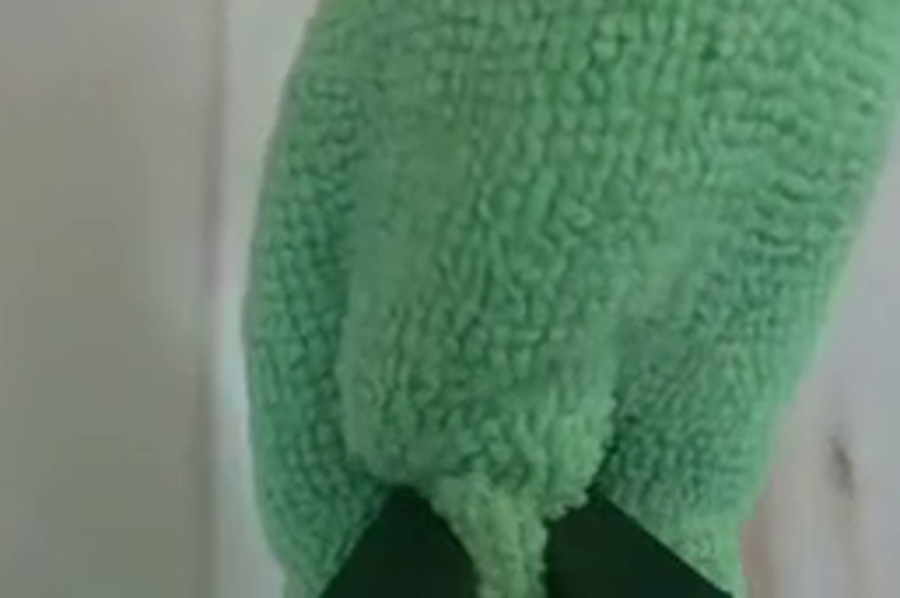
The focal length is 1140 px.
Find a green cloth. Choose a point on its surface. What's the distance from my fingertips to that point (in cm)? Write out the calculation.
Where the fingertips would meet: pixel (464, 510), depth ≈ 10.9 cm
Green cloth: pixel (611, 36), depth ≈ 9.2 cm
Forward = object depth − fingertip depth = 9.2 − 10.9 = -1.7 cm
Right of the fingertips ≈ 1.0 cm
Down from the fingertips ≈ -4.1 cm
Distance = √(forward² + right² + down²) = √((-1.7)² + 1.0² + (-4.1)²) = 4.5 cm
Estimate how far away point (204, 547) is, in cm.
19.6
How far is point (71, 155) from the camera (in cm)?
19.9
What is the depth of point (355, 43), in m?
0.105
